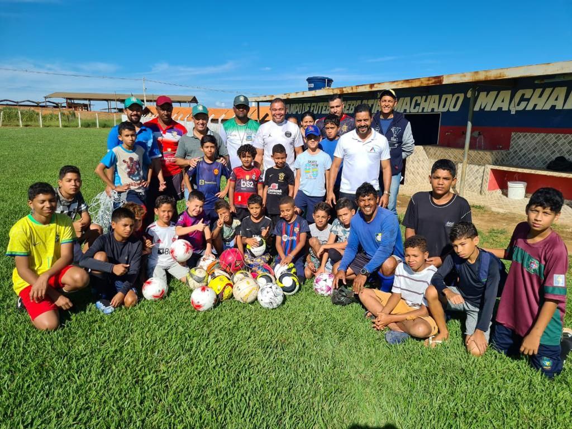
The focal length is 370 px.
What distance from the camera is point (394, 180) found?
612 centimetres

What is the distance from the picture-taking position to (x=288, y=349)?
11.8 ft

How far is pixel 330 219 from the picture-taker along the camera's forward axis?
20.1ft

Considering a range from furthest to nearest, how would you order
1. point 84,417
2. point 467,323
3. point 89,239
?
point 89,239 → point 467,323 → point 84,417

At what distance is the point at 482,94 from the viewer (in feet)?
35.0

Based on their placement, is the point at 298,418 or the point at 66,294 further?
the point at 66,294

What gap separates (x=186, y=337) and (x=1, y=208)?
709 cm

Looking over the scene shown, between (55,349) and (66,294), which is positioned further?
(66,294)

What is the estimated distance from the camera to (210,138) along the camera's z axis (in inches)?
225

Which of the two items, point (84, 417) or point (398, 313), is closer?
point (84, 417)

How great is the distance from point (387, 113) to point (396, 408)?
464 centimetres

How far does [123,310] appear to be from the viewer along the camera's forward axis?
13.9ft

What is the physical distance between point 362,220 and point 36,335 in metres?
3.78

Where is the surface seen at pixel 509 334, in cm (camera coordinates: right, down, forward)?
(212, 114, 353)

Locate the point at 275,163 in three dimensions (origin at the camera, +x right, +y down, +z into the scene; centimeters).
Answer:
(-17, -82, 600)

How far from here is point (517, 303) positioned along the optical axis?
342cm

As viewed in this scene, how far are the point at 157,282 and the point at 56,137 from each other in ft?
96.8

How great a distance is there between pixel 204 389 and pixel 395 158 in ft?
15.1

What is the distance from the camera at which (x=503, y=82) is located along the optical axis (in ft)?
31.6

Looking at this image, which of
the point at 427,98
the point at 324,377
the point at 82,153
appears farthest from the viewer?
the point at 82,153

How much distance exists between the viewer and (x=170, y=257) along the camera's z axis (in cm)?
517

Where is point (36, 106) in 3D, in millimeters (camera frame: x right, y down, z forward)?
(-38109, -16478, 56719)

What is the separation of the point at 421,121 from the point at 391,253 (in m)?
12.5
